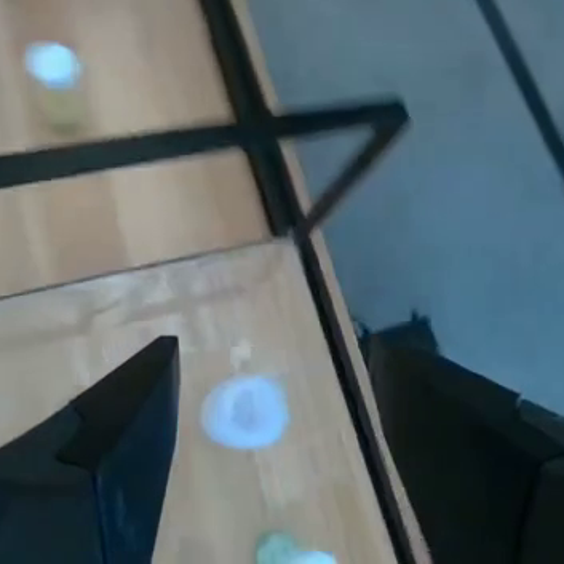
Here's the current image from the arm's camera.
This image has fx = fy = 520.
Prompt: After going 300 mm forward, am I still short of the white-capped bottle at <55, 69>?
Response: No.

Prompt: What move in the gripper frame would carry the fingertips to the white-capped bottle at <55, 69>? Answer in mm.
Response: Left by 111 mm, up by 61 mm, forward by 227 mm.

